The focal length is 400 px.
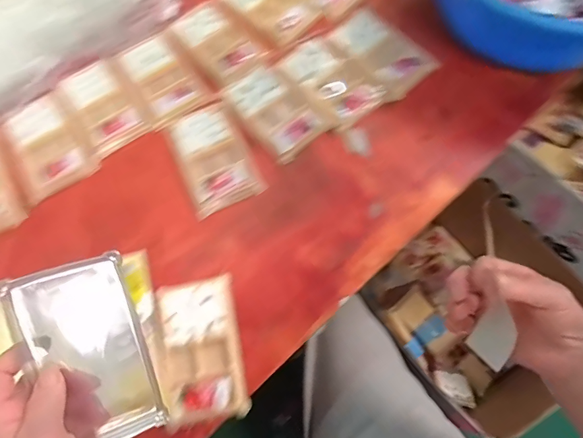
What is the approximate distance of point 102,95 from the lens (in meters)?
0.523

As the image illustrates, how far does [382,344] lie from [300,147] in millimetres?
316

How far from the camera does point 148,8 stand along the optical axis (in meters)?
0.562

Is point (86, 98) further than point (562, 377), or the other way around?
point (86, 98)

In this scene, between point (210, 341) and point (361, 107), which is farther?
point (361, 107)

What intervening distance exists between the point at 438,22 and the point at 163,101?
1.252 ft

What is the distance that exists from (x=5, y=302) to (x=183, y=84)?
34.5cm

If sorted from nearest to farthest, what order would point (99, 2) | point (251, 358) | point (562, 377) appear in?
point (562, 377), point (251, 358), point (99, 2)

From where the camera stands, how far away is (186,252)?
1.490ft

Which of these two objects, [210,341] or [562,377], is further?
[210,341]

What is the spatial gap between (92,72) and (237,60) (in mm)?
195

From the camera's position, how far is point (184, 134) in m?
0.498

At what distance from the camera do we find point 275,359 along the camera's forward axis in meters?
0.409

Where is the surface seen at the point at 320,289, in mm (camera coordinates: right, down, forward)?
(32, 77, 433)

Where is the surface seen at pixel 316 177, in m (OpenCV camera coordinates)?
(0.030, -0.050, 0.483)

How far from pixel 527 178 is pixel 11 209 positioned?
28.50 inches

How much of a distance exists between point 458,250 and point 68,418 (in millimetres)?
814

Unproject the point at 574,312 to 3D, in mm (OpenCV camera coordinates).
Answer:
(230, 76, 324)

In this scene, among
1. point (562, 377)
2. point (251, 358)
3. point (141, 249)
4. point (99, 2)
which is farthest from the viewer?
point (99, 2)

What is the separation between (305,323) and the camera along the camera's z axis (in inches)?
16.52

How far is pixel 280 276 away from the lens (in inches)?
17.28

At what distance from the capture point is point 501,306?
0.331 metres

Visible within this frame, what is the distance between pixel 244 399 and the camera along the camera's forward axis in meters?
0.394
